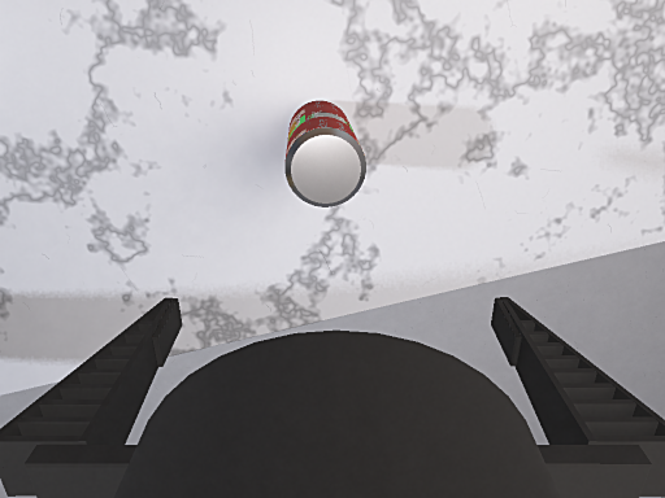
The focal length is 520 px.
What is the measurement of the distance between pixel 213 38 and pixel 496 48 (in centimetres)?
23.5

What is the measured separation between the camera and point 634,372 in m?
1.674

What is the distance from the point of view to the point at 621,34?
43.5 cm

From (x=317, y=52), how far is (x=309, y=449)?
0.408 m

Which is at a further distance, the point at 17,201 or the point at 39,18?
the point at 17,201

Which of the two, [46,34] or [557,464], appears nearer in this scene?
[557,464]

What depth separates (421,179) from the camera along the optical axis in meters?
0.477

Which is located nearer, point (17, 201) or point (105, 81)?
point (105, 81)

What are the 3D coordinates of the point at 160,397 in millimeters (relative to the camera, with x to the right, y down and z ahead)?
(-537, 464, 1610)

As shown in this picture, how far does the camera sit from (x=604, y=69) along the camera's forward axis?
0.446m

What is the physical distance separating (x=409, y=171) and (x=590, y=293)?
4.254 feet

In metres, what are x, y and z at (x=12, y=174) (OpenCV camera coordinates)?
(-0.282, -0.066, 0.454)

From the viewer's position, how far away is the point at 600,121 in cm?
46.4

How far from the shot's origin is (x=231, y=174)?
46.5 centimetres

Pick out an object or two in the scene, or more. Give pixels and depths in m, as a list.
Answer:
- can [324,156]: 0.327 m

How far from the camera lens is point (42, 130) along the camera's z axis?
441mm

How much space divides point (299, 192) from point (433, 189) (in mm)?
186

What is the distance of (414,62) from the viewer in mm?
436
